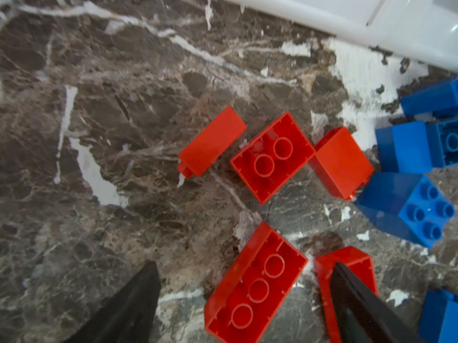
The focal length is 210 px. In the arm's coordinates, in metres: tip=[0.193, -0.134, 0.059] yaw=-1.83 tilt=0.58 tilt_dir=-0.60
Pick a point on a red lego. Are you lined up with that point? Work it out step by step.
Red lego: at (254, 288)
Where the gripper would land: (224, 238)
Offset right in the picture ≈ 0.015 m
Offset up in the picture ≈ -0.022 m
Picture right, in the arm's axes = (cos(yaw), sin(yaw)) = (cos(-1.83), sin(-1.83)) = (-0.256, -0.967)
Picture up, in the arm's axes = (-sin(yaw), cos(yaw)) = (0.967, -0.256)
Move = offset right * picture right + offset up * picture up = 0.015 * (-0.256, -0.967) + (-0.022) * (0.967, -0.256) = (-0.025, -0.009) m
New position = tip + move = (0.193, -0.134) + (-0.025, -0.009) = (0.168, -0.143) m
Length of the move = sqrt((-0.025)^2 + (-0.009)^2) = 0.027 m
Lined up (within 0.02 m)? 0.027 >= 0.02, so no
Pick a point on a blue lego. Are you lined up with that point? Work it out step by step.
Blue lego: at (448, 322)
Where the gripper would land: (224, 238)
Offset right in the picture ≈ 0.169 m
Offset up in the picture ≈ -0.065 m
Picture right, in the arm's axes = (cos(yaw), sin(yaw)) = (cos(-1.83), sin(-1.83)) = (-0.256, -0.967)
Picture up, in the arm's axes = (-sin(yaw), cos(yaw)) = (0.967, -0.256)
Move = offset right * picture right + offset up * picture up = 0.169 * (-0.256, -0.967) + (-0.065) * (0.967, -0.256) = (-0.106, -0.147) m
New position = tip + move = (0.193, -0.134) + (-0.106, -0.147) = (0.087, -0.281) m
Length of the move = sqrt((-0.106)^2 + (-0.147)^2) = 0.181 m
Lined up (within 0.02 m)? 0.181 >= 0.02, so no
